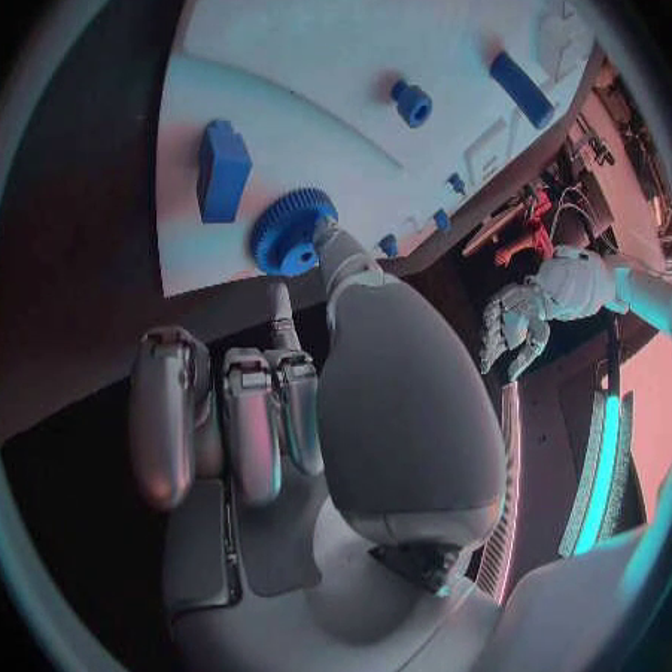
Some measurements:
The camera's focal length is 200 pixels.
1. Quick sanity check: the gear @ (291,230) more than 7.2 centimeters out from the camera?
yes
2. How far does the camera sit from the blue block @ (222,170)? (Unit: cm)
4.5 centimeters
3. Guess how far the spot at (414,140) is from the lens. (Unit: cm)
9.4 centimeters
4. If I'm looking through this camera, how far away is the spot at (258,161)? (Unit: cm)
7.0 centimeters
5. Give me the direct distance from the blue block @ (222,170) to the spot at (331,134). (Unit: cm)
5.5 centimeters
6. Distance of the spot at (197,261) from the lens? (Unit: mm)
99 millimeters
